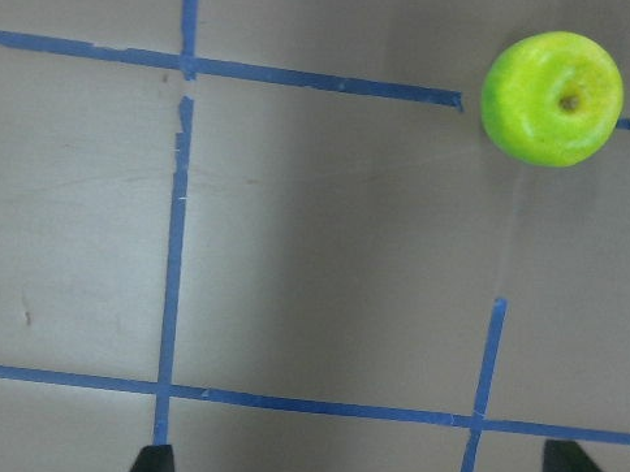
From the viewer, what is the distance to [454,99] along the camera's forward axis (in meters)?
0.421

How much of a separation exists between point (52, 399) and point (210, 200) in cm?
19.8

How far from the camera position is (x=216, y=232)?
436 millimetres

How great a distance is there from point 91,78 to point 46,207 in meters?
0.097

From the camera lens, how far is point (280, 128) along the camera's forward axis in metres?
0.422

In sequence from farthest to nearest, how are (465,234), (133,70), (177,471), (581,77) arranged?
(177,471), (465,234), (133,70), (581,77)

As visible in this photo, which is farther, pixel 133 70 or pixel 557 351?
pixel 557 351

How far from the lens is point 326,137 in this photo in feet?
1.390

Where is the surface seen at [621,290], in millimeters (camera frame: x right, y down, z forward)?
(230, 41, 455)

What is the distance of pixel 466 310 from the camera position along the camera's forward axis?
45.4cm

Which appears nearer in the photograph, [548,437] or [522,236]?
[522,236]

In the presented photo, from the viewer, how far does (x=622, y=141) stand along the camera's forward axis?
432 millimetres

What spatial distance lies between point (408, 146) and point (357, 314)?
0.423ft

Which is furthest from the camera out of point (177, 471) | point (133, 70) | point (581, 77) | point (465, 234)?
point (177, 471)

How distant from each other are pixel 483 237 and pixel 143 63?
0.269 meters

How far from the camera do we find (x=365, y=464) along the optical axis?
47.8 cm

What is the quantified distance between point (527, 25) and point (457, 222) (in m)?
0.143

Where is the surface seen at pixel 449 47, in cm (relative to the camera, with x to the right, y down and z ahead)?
(9.2, -12.9, 41.5)

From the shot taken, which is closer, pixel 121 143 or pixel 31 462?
pixel 121 143

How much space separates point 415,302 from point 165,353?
19.1cm

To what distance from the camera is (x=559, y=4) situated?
0.412 m

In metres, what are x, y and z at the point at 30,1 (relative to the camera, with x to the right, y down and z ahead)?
(-0.189, -0.156, 0.399)

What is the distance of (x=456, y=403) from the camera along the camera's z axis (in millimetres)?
469
